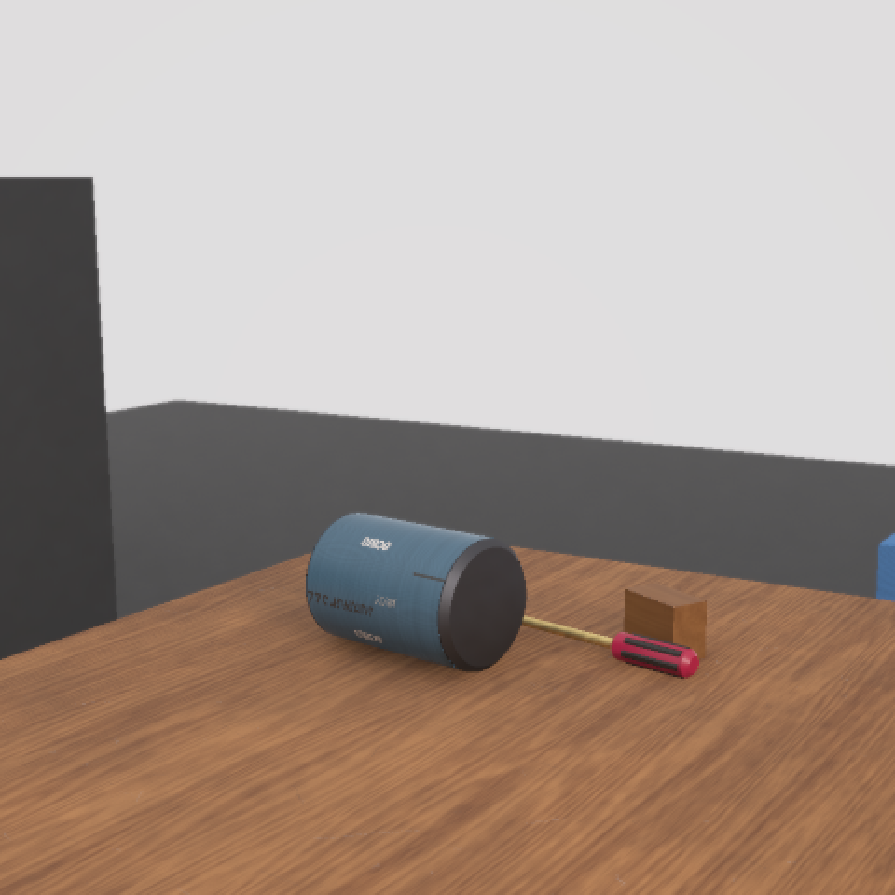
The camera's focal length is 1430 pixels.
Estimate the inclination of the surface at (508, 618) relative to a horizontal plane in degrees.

90

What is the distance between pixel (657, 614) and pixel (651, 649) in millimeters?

29

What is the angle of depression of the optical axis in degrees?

10

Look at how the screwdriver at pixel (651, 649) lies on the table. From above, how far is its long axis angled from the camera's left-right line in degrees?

44

